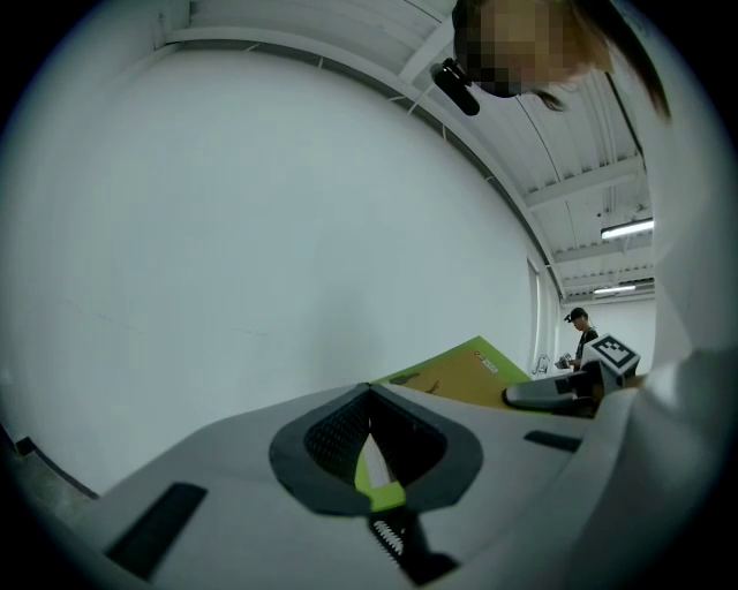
* **the point at 261,378 camera depth (m):** 0.422
* **depth to the point at 302,285 (m):** 0.509
* **the point at 392,337 or the point at 254,232 in front:** point at 254,232
* **the point at 346,337 distance from lens (m):** 0.556
* **the point at 452,204 distance from lens (m):** 0.956
* **distance from camera to the point at 505,195 (m):** 1.530
* **the point at 254,232 to the point at 346,337 straight line (m):** 0.437
